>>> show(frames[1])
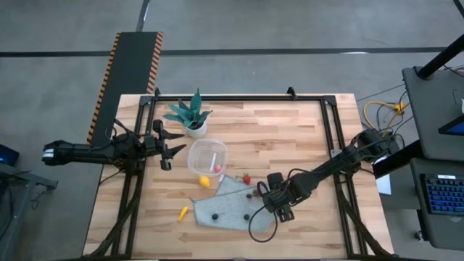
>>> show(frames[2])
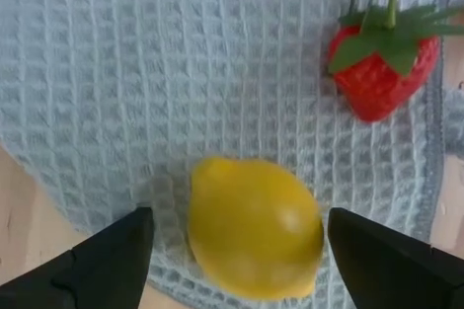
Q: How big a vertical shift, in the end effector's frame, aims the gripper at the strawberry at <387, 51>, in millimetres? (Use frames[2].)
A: up 55
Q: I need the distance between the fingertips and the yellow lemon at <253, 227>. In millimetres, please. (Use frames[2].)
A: 15
